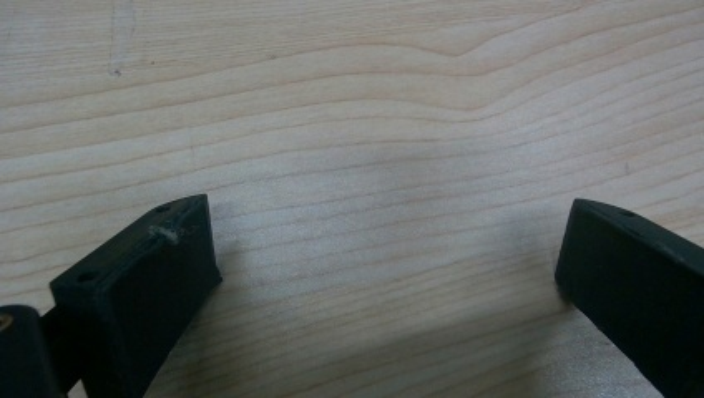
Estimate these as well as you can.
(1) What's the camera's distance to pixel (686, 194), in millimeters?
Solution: The camera is 109 mm from pixel (686, 194).
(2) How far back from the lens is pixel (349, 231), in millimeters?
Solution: Roughly 103 mm.
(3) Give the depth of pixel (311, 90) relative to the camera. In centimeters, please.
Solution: Looks like 12.4 cm.
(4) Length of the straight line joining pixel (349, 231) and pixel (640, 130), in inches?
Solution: Roughly 4.0 in in a straight line.
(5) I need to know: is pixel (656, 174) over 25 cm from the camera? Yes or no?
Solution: No
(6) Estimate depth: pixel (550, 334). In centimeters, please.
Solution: Pixel (550, 334) sits about 9.2 cm away.
